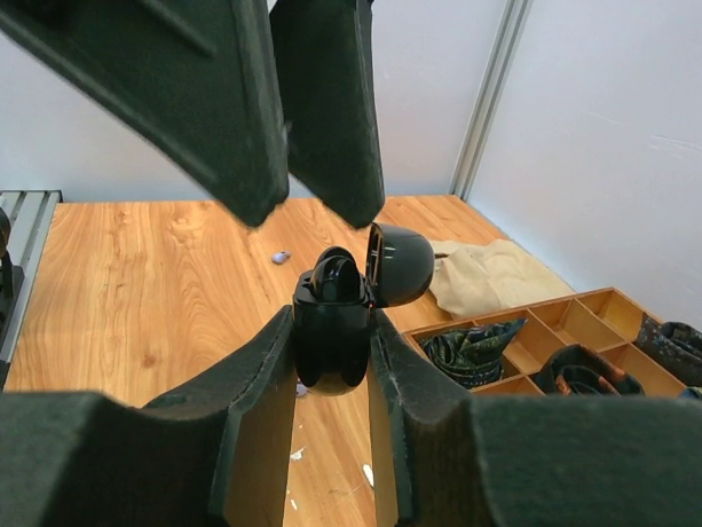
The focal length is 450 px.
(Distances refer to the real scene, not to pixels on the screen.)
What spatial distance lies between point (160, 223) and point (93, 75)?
0.586 metres

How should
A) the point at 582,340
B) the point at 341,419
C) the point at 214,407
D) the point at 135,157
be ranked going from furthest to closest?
the point at 135,157
the point at 582,340
the point at 341,419
the point at 214,407

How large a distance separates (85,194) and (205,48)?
70.6cm

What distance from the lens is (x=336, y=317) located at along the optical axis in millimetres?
108

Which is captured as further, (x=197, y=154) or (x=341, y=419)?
(x=341, y=419)

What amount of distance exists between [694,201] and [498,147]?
36.3 centimetres

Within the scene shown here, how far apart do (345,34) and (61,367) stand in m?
0.414

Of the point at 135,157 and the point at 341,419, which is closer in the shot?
the point at 341,419

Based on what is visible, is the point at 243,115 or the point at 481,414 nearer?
the point at 481,414

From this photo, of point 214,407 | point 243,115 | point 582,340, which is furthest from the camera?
point 582,340

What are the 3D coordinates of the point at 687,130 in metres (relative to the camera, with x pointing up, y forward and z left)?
(0.165, 0.541, -0.416)

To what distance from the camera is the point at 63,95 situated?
23.72 inches

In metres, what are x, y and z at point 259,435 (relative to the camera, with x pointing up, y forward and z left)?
(-0.031, 0.080, 0.016)

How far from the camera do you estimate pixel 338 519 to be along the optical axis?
336 mm

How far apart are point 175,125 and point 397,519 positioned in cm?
8.9

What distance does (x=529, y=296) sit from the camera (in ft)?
1.983

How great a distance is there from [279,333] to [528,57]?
0.809 metres

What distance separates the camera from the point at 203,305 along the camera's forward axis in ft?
1.682

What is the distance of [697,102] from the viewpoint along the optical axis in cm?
52.8

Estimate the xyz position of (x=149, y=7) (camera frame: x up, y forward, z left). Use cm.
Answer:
(5.6, 9.6, 4.4)

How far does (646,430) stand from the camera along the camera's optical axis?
3.2 cm

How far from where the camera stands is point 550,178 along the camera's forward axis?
737 millimetres

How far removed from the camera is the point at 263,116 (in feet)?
0.305
